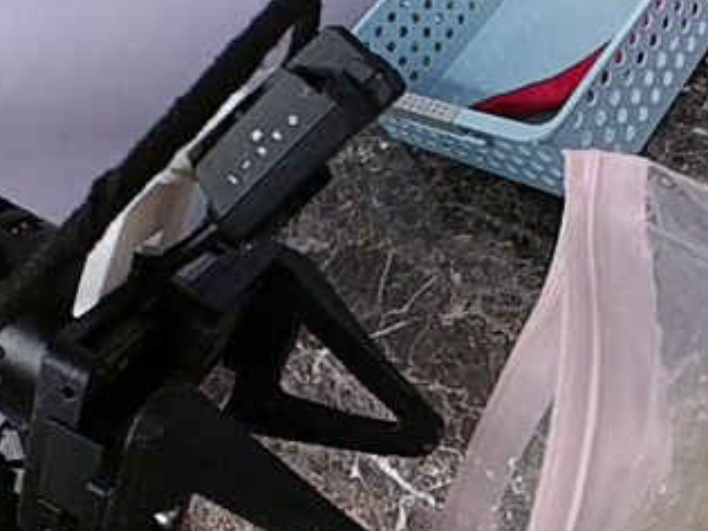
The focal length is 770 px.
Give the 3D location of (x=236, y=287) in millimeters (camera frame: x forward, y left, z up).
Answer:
(213, 33, -6)

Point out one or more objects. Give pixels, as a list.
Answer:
- pink zipper strip [559, 429]
- long red chili [543, 92]

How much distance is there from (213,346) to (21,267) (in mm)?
55

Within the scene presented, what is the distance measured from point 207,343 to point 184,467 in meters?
0.05

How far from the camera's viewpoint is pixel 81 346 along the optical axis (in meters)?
0.17

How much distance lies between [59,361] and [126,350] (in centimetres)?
2.0

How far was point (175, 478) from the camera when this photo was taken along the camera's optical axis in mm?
160

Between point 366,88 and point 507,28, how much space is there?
427mm

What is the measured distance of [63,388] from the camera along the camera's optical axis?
163 mm

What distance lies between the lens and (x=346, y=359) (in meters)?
0.25

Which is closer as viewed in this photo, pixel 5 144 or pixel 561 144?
pixel 561 144

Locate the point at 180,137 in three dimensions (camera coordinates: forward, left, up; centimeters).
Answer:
(16.8, 3.9, 2.8)

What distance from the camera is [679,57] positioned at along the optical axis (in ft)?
1.35

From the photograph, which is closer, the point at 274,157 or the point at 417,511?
the point at 274,157

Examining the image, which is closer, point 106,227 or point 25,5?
point 106,227

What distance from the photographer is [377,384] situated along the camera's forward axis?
247 mm

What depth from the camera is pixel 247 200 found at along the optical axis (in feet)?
0.56

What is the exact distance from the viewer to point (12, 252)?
0.653 feet
